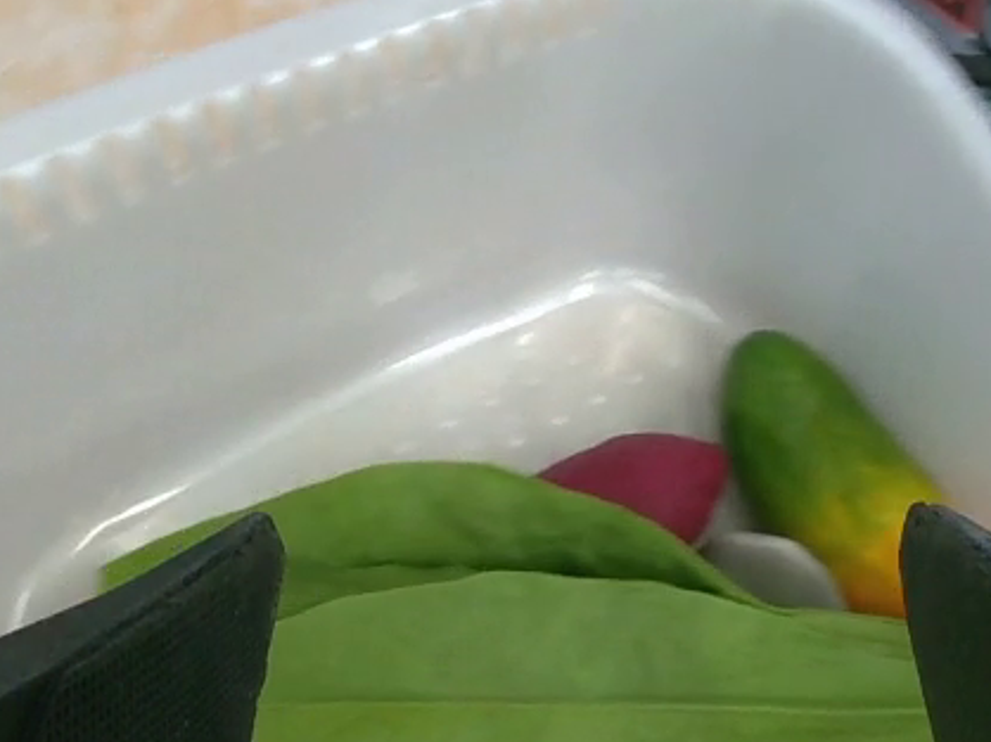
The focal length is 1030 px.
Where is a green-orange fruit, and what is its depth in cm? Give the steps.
Location: (828, 475)
Edge pixels: (770, 529), (878, 422)
Size in the image = sqrt((878 - 770)^2 + (529 - 422)^2) = 152 px
True size: about 5.0 cm
Depth = focal length * true size / size in the image = 1030 * 5.0 / 152 = 33.9 cm
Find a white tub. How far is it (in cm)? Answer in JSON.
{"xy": [416, 231], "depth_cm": 32.7}
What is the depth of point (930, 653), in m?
0.14
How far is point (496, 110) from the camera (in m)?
0.30
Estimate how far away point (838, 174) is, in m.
0.32
